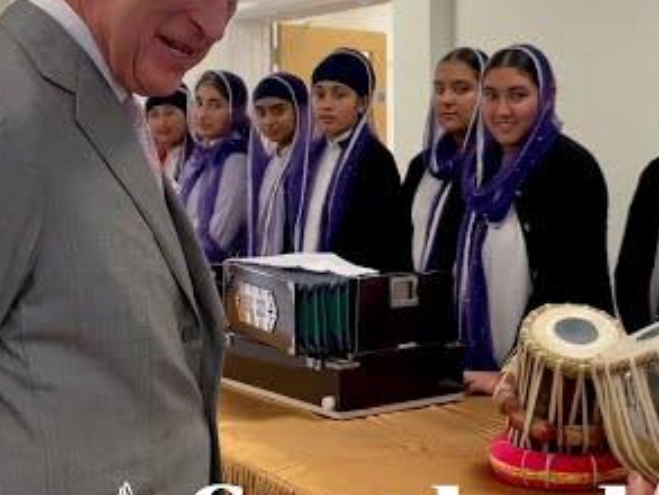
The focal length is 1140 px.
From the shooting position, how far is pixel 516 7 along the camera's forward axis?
18.0ft

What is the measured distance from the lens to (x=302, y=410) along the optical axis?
2.31 m

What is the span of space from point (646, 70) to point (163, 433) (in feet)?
13.0

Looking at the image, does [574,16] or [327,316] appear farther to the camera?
[574,16]

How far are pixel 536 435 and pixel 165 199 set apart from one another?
2.52ft

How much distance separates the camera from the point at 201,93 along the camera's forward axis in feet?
16.8

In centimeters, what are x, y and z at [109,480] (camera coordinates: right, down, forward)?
(-22, 24, 120)

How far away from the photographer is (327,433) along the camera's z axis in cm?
215

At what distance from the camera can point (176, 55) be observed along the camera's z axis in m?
1.33

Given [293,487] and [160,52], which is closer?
[160,52]

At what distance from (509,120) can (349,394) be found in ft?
3.83

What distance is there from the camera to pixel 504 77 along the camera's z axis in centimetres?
314

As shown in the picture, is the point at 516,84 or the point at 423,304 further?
the point at 516,84

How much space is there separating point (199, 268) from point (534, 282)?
1836mm

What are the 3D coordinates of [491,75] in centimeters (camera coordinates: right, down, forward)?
(46, -49, 318)

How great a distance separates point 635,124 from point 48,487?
4064mm

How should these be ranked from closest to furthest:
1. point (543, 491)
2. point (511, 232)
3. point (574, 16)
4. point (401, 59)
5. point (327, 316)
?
1. point (543, 491)
2. point (327, 316)
3. point (511, 232)
4. point (574, 16)
5. point (401, 59)

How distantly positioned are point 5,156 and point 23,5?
23 centimetres

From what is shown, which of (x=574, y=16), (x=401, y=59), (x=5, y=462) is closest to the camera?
(x=5, y=462)

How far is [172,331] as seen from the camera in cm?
124

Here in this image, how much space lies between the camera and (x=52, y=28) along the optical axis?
4.16 feet

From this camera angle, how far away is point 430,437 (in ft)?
6.88

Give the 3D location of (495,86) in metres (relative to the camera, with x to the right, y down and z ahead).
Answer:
(0.47, -0.45, 3.15)
